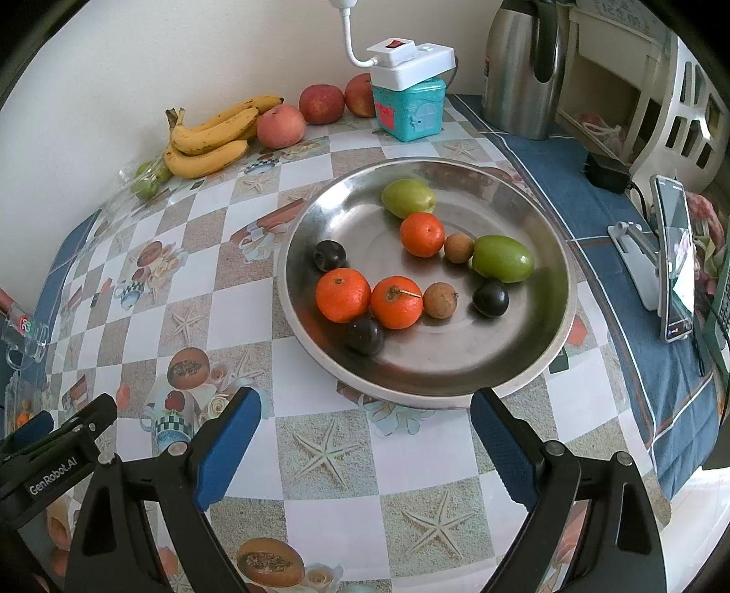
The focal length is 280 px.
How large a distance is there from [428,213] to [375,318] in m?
0.097

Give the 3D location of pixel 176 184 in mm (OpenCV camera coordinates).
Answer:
(-321, -222, 364)

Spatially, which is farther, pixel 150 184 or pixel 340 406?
pixel 150 184

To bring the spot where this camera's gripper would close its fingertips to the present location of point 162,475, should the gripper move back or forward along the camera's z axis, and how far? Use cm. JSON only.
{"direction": "back", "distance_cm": 7.7}

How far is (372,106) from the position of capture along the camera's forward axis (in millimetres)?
341

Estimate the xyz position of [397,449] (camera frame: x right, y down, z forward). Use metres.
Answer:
(0.022, 0.088, 0.165)

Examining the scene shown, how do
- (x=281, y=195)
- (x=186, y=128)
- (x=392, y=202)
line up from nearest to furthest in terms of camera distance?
(x=392, y=202), (x=281, y=195), (x=186, y=128)

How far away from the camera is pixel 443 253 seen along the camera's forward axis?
0.229 meters

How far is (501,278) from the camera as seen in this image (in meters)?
0.192

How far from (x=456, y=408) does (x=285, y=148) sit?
0.395 m

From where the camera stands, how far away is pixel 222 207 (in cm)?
29.6

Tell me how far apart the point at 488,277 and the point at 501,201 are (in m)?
0.092

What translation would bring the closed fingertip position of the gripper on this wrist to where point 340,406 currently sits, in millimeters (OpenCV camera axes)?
(-17, 27, 54)

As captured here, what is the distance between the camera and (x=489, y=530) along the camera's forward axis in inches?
5.02

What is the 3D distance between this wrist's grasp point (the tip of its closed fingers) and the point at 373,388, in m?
0.026

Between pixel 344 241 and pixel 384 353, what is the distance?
110mm

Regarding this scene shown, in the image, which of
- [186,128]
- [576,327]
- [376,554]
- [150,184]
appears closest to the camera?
[376,554]

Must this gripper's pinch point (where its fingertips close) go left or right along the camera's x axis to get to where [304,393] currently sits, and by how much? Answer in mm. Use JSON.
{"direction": "left", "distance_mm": 43}

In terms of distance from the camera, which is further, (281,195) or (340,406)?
(281,195)

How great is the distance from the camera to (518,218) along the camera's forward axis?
0.716 ft

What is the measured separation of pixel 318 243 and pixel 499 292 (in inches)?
5.75

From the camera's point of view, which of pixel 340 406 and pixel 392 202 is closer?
pixel 340 406

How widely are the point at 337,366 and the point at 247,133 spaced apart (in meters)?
0.391

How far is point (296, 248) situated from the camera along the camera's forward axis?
0.217m

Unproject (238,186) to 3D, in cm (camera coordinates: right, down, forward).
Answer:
(-16.2, -16.5, 31.1)

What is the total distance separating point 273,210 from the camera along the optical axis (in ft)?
0.916

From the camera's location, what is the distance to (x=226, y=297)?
0.238 metres
